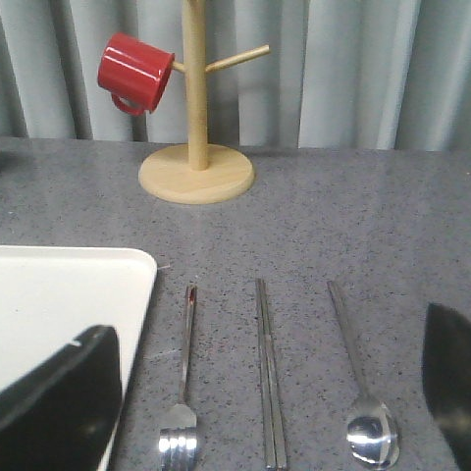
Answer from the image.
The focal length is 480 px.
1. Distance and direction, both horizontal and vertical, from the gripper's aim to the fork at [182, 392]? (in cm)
Shift it 6.6 cm left and 17.1 cm down.
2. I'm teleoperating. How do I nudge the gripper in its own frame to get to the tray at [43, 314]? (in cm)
Go 19.6 cm left, 14.8 cm down and 26.5 cm forward.
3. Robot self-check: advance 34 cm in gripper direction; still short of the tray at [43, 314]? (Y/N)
N
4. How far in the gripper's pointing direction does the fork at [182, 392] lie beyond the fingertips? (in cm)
19.3 cm along the approach axis.
